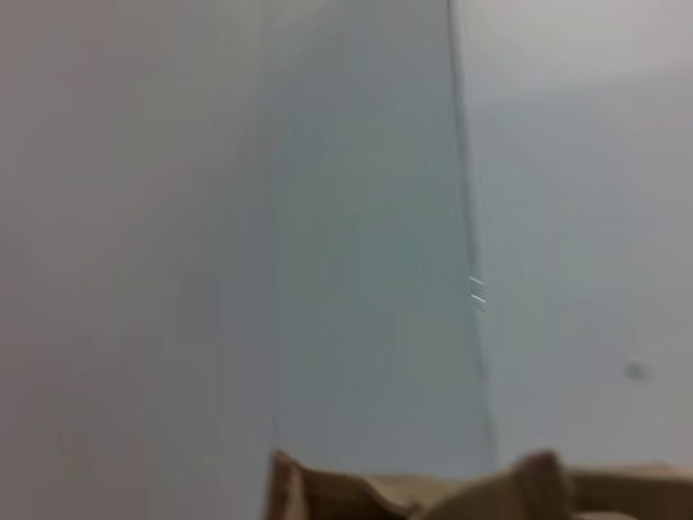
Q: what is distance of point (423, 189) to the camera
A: 42.4 inches
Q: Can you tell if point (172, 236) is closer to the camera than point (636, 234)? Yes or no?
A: yes
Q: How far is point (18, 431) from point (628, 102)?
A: 37.3 inches
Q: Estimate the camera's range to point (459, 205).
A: 45.6 inches
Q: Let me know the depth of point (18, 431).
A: 18.5 inches
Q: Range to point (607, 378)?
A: 39.7 inches
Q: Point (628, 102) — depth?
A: 40.5 inches
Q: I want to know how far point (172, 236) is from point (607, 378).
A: 28.0 inches
